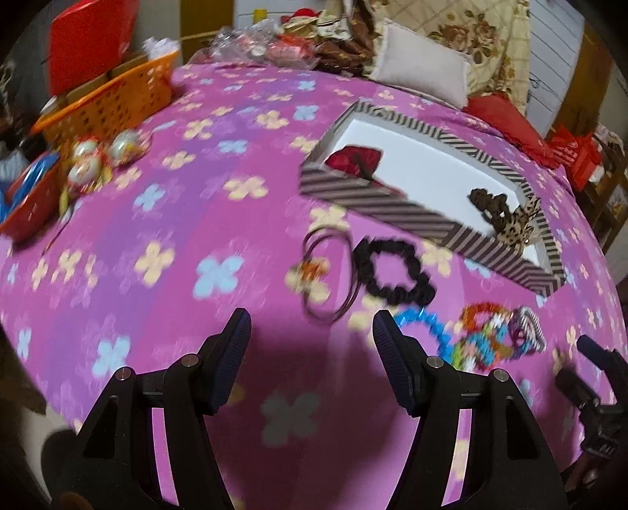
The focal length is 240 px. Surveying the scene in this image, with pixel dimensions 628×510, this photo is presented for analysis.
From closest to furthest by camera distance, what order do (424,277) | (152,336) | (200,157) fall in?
(152,336) → (424,277) → (200,157)

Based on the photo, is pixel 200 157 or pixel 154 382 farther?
pixel 200 157

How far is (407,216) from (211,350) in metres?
0.19

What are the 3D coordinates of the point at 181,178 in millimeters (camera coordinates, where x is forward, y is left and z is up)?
(235, 146, 88)

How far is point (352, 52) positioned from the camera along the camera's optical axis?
642 millimetres

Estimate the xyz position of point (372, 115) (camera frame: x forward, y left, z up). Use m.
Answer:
(0.336, -0.101, 0.230)

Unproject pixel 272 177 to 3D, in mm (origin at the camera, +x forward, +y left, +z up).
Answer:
(245, 41, 84)

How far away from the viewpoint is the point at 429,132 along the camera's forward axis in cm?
31.8

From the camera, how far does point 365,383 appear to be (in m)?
0.14

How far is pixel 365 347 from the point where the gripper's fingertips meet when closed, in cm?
5.2

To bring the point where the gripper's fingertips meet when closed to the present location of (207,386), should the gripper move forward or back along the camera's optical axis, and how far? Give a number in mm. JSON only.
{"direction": "back", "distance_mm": 65}

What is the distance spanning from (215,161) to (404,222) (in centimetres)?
22.1

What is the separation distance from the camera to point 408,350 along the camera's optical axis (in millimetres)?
82

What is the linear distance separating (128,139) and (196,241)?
0.693 ft

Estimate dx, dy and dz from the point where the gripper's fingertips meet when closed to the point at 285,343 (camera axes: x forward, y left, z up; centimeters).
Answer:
(2.0, 1.6, -2.2)

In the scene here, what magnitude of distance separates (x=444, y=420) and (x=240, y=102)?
1.629 feet

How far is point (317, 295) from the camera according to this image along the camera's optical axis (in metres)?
0.17

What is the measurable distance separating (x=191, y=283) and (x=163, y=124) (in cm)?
32.9

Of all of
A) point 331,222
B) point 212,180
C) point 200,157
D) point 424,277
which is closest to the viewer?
point 424,277

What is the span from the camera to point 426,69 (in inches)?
25.10

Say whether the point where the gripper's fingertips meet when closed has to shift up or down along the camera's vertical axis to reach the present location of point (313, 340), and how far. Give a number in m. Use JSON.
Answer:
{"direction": "down", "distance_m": 0.021}

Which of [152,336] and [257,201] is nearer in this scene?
[152,336]

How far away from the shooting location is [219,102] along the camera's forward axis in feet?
1.23

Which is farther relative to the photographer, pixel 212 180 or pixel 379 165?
pixel 379 165

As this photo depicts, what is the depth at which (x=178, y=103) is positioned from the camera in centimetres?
38.0

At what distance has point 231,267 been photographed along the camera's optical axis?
17.9 centimetres

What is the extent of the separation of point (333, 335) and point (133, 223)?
0.21 m
